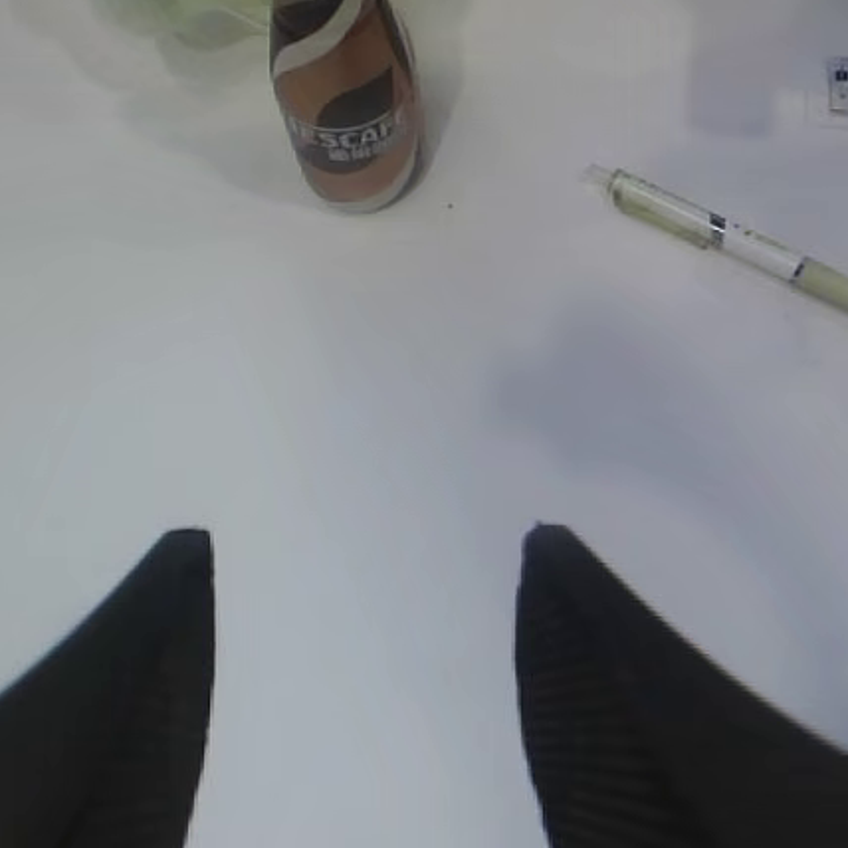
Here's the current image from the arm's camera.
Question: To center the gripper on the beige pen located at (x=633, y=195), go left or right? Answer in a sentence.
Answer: That's right.

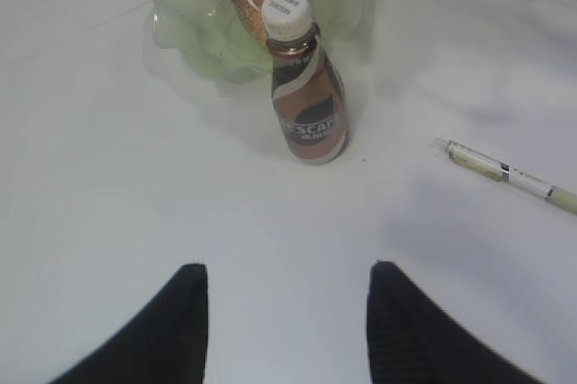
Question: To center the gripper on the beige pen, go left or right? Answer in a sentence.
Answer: That's right.

